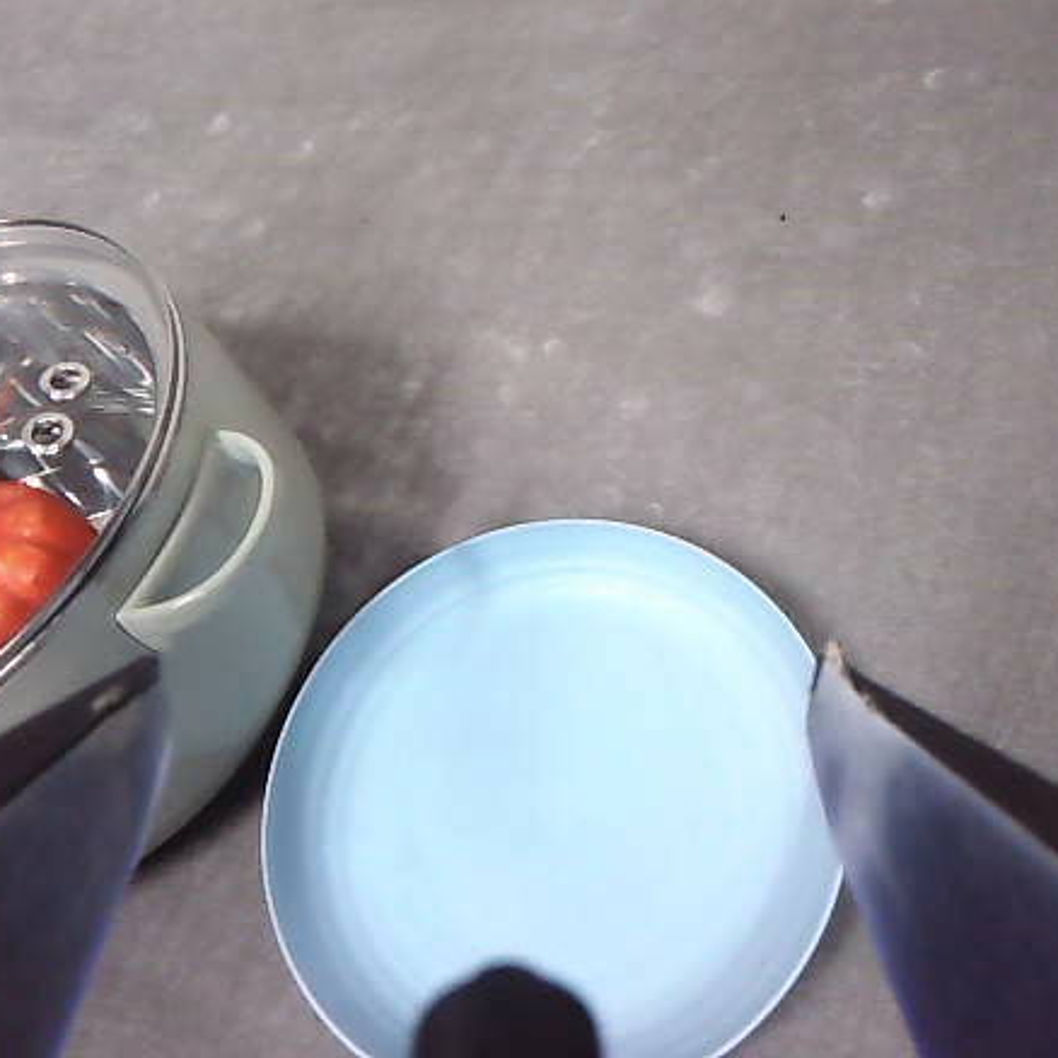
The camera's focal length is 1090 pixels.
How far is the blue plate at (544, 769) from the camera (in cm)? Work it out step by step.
Real size ≈ 15.7 cm
Opposite edges: (551, 522), (551, 979)
Size in the image = 979 - 522 = 457 px
Depth = focal length × real size / size in the image = 1090 × 15.7 / 457 = 37.4 cm
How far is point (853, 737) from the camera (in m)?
0.12
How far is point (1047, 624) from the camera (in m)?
0.36
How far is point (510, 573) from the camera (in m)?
0.42
